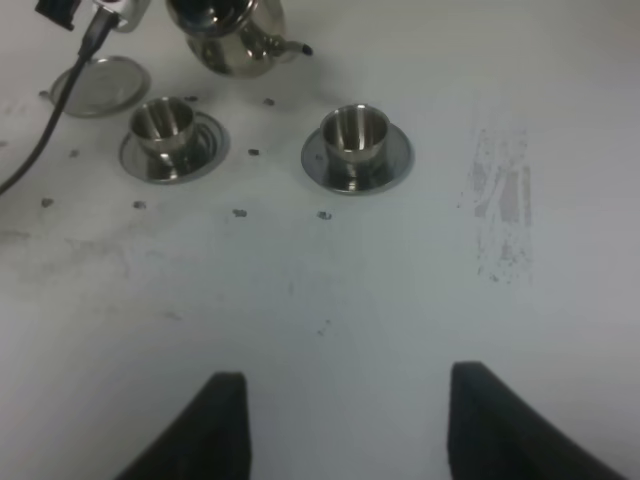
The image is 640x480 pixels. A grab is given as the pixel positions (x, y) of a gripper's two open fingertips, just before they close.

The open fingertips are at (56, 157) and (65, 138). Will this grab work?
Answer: Yes

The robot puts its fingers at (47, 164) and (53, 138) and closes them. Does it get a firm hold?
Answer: Yes

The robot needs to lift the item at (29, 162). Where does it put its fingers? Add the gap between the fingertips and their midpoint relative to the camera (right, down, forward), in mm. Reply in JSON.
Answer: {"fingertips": [[32, 139], [57, 163]], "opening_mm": 49, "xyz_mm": [-251, -85, 558]}

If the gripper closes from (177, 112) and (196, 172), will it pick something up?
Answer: Yes

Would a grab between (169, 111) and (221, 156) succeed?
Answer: Yes

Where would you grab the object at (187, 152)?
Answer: [[120, 160], [217, 131]]

